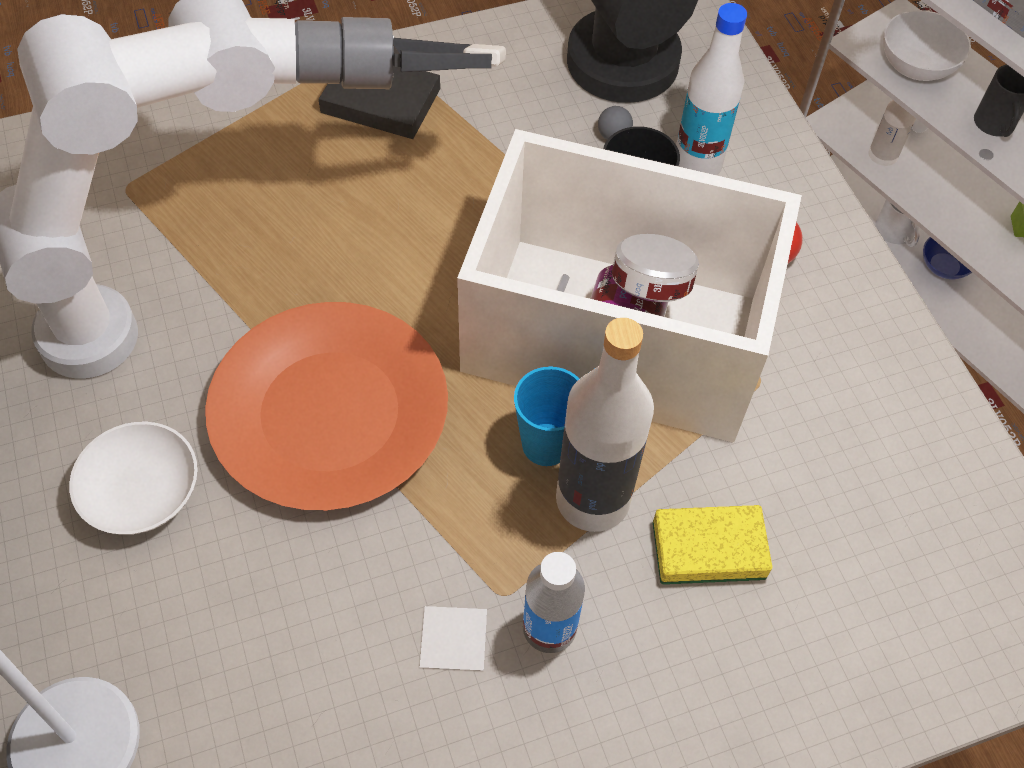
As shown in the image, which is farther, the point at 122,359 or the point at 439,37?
the point at 439,37

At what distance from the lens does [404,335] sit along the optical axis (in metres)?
1.261

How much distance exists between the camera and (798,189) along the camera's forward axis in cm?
140.7

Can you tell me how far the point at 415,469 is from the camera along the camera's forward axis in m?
1.174

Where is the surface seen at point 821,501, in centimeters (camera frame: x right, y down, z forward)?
(31.5, 12.0, 119.3)

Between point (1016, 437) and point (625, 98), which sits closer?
point (625, 98)

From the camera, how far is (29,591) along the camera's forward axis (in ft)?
3.689

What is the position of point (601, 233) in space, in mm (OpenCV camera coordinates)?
(99, -167, 1297)

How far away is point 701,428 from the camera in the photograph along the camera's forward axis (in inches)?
48.01

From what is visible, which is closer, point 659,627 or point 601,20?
point 659,627

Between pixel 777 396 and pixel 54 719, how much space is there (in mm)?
772

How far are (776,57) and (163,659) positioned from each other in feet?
7.272

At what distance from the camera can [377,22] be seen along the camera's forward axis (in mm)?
1135

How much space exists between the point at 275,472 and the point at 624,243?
424 mm

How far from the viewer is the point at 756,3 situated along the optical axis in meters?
2.897

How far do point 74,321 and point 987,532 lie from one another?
94.9cm

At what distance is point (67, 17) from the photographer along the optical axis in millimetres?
990
